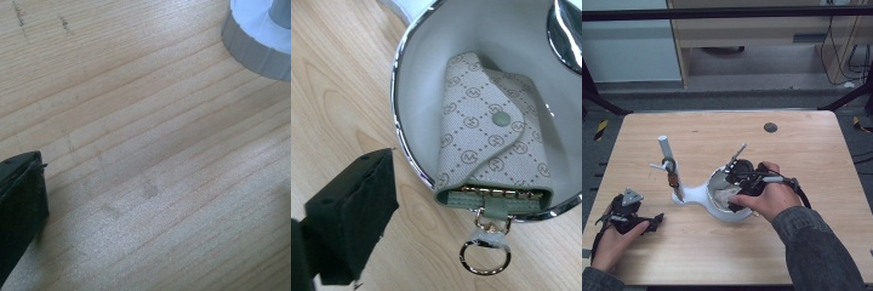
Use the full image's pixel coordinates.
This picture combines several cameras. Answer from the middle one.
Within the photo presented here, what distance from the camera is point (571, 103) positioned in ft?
0.507

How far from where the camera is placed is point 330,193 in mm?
72

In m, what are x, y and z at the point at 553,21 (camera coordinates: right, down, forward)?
(0.050, -0.054, 0.107)

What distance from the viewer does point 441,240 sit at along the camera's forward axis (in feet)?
0.708

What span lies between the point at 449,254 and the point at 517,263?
57 mm

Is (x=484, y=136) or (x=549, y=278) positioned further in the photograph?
(x=549, y=278)

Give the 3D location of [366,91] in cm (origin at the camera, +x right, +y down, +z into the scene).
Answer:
(-5.6, -4.5, 22.9)

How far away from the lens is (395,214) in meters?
0.219

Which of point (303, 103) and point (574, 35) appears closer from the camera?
point (574, 35)

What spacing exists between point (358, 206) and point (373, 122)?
0.159 metres

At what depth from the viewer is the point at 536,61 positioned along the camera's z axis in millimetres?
168

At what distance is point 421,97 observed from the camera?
16.9 centimetres

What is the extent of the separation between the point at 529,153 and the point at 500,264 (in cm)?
11.8

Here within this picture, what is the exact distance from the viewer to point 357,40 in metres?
0.232

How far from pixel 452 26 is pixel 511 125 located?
71 mm

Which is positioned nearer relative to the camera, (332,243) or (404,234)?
(332,243)

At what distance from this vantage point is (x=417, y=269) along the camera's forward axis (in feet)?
0.704

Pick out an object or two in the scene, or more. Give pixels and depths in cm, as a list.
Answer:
- beige patterned key pouch [493, 140]: 13.9 cm
